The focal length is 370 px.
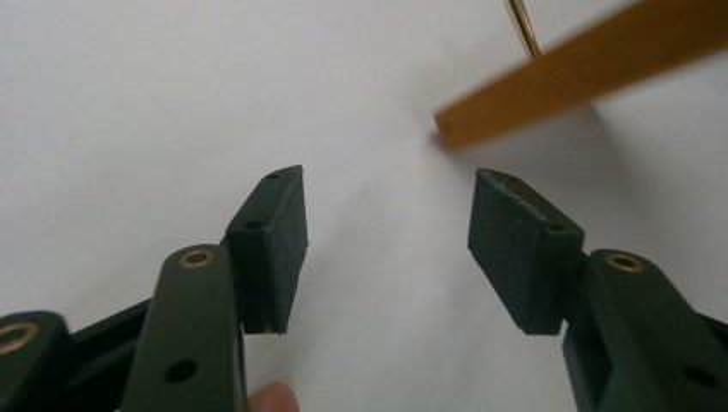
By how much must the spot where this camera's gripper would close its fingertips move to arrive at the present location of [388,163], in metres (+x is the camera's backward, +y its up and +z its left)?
(-0.061, 0.015, -0.006)

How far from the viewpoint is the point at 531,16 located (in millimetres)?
264

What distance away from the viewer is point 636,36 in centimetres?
10.7

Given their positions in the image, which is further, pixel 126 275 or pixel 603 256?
pixel 126 275

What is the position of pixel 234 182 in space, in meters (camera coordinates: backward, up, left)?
(-0.148, 0.009, 0.051)

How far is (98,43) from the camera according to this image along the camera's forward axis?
17.1 centimetres

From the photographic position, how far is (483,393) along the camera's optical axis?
4.90 inches

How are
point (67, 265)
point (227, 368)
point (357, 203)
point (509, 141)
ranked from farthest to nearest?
1. point (509, 141)
2. point (357, 203)
3. point (67, 265)
4. point (227, 368)

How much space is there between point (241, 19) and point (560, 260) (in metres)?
0.200

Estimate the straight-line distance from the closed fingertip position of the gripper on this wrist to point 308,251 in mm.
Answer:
46

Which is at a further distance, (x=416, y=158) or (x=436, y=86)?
(x=436, y=86)

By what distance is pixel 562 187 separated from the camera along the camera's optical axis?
0.183m

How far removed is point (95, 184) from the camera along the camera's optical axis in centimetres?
13.5

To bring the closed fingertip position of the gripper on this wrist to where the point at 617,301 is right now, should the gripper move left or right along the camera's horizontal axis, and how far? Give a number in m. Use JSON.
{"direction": "right", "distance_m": 0.035}

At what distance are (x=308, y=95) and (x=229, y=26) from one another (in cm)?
6.2

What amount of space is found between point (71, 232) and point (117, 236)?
0.014 m

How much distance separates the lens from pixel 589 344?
0.066 metres

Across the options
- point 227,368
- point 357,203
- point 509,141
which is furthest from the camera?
point 509,141

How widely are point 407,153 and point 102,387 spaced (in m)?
0.141

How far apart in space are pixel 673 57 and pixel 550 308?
81 millimetres

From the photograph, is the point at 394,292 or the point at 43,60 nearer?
the point at 394,292

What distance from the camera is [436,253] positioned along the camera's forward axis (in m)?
0.150

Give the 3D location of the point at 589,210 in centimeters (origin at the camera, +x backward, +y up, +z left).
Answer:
(-17.9, -0.2, -10.9)

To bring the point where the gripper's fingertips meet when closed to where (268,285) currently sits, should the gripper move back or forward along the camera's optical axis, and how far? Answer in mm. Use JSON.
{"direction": "back", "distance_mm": 30}

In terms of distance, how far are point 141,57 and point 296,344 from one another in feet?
0.489

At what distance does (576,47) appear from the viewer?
4.75 inches

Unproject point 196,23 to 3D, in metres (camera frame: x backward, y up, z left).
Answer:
(-0.192, 0.095, 0.087)
